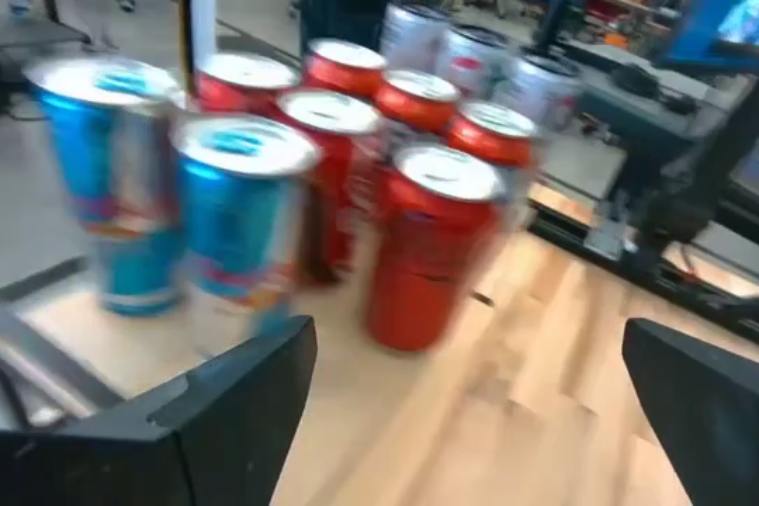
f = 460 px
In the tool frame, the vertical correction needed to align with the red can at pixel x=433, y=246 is 2.1 centimetres down.
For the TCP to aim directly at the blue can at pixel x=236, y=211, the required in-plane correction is 8.9 centimetres to the left and 1.0 centimetres up.
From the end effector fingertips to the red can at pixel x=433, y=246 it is 13.2 centimetres.
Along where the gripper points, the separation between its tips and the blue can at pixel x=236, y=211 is 8.4 centimetres.
